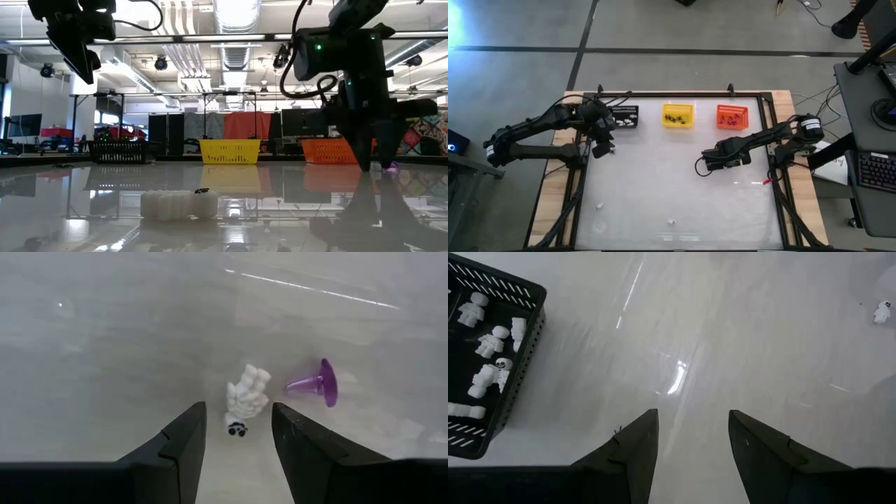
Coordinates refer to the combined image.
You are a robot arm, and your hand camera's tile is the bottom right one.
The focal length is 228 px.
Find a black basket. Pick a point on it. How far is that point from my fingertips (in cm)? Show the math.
Where the fingertips would meet: pixel (694, 419), depth ≈ 11.0 cm
Black basket: pixel (511, 392), depth ≈ 20.9 cm
Ahead = object depth − fingertip depth = 20.9 − 11.0 = 9.9 cm
Right of the fingertips ≈ -16.2 cm
Down from the fingertips ≈ -0.8 cm
Straight-line distance = √(ahead² + right² + down²) = √(9.9² + (-16.2)² + (-0.8)²) = 19.0 cm
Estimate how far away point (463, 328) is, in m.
0.226
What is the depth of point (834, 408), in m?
0.320
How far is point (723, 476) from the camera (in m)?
0.280
